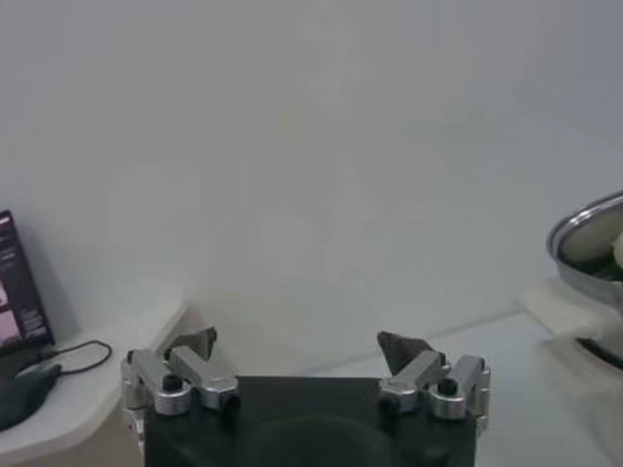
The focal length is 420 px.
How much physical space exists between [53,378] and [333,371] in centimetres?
43.3

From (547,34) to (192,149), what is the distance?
567mm

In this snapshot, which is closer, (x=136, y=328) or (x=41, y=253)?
(x=136, y=328)

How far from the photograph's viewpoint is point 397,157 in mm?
677

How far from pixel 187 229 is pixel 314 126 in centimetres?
27.5

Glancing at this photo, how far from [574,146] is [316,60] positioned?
419 millimetres

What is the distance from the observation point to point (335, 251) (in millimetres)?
708

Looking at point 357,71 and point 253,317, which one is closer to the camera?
point 357,71

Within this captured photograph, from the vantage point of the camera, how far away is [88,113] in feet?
2.21

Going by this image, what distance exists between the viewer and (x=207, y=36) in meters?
0.65

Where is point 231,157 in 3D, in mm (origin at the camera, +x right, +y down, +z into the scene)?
(-133, -124, 683)

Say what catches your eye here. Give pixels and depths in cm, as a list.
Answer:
- mouse [20,397]: 47.4 cm

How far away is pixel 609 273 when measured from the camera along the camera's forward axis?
0.46 metres

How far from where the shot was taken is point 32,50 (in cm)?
65.6

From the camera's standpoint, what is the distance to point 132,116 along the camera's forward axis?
674 mm

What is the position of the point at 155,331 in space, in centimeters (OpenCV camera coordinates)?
(-23.7, 14.9, 61.6)

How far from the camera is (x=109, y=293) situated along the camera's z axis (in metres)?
0.73

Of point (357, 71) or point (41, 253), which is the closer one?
point (357, 71)
